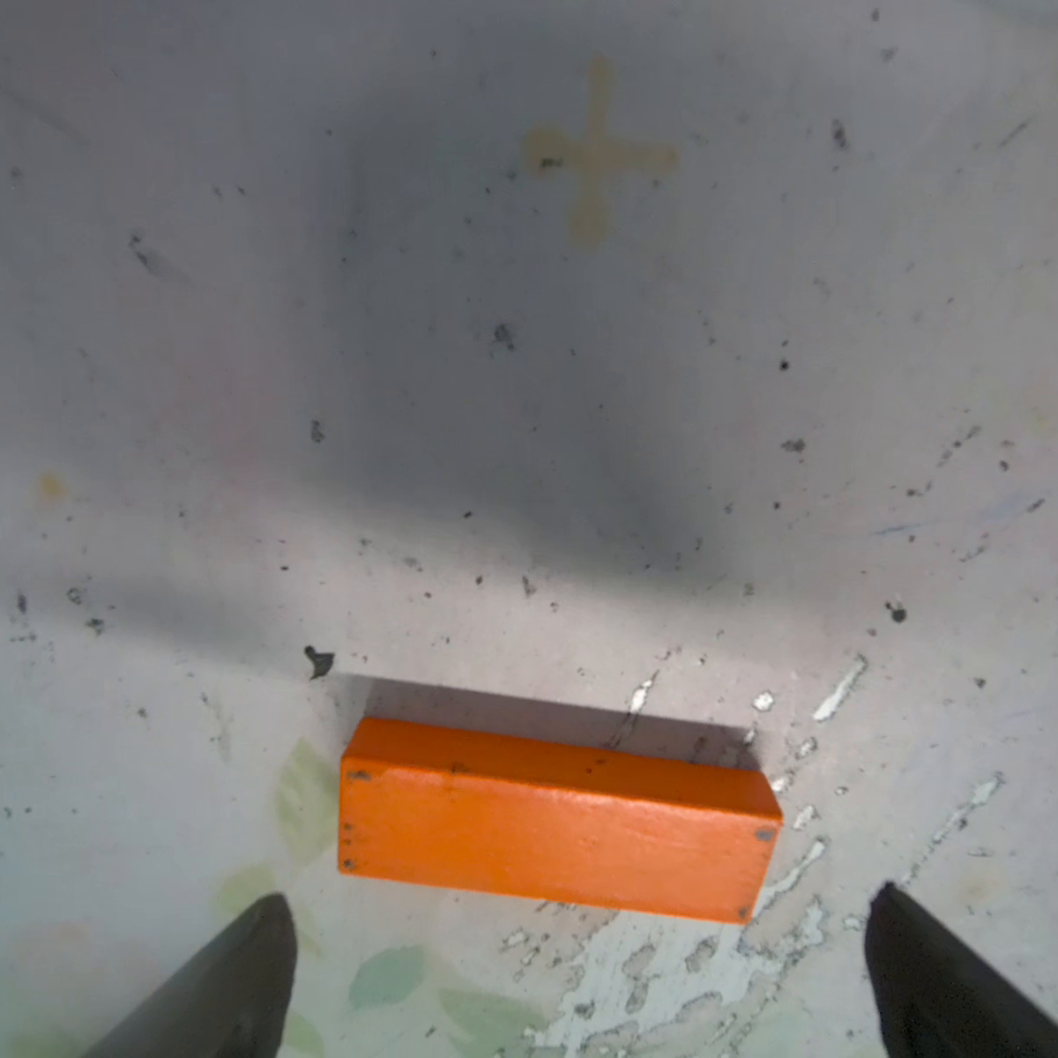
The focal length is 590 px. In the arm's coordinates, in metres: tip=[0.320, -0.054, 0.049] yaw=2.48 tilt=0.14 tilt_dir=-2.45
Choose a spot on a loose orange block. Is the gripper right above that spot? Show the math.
Loose orange block: at (559, 820)
Going straight down, the gripper lands at: (575, 792)
Error right in the image ≈ -0.004 m
Error up in the image ≈ -0.005 m
Image right, in the arm's axes = (cos(yaw), sin(yaw)) = (cos(2.48), sin(2.48)) = (-0.789, 0.614)
Image up, in the arm's axes = (-sin(yaw), cos(yaw)) = (-0.614, -0.789)
Move = error right · image right + error up · image up = -0.004 · (-0.789, 0.614) + (-0.005) · (-0.614, -0.789) = (0.006, 0.001) m
Goal = tip + move = (0.320, -0.054) + (0.006, 0.001) = (0.326, -0.053) m
Distance to move = √(0.006² + 0.001²) = 0.006 m
Lined up (within 0.02 m)? 0.006 < 0.02, so yes
